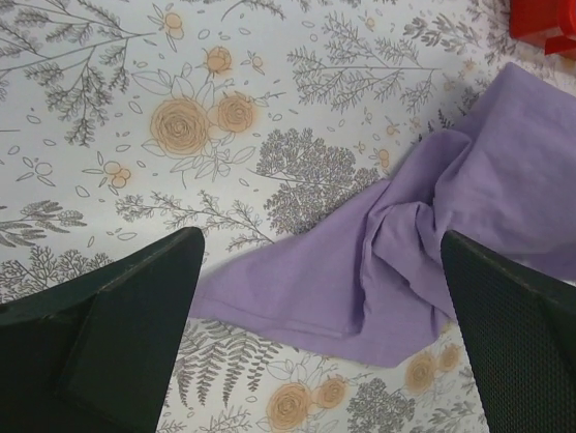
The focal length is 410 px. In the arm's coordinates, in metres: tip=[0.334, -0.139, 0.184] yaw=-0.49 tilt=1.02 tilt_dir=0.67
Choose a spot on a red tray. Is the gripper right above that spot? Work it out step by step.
Red tray: at (545, 21)
Where the gripper would land: (197, 216)
Gap right in the picture ~ 0.332 m
Gap up in the picture ~ 0.195 m
Picture right, in the arm's axes = (cos(yaw), sin(yaw)) = (cos(-0.49), sin(-0.49)) = (0.882, -0.471)
Picture up, in the arm's axes = (-sin(yaw), cos(yaw)) = (0.471, 0.882)
Move = gap right * picture right + gap up * picture up = 0.332 * (0.882, -0.471) + 0.195 * (0.471, 0.882) = (0.385, 0.016) m
New position = tip + move = (0.334, -0.139) + (0.385, 0.016) = (0.719, -0.123) m
Length of the move = sqrt(0.385**2 + 0.016**2) = 0.385 m
Lined up (within 0.02 m)? 0.385 >= 0.02, so no
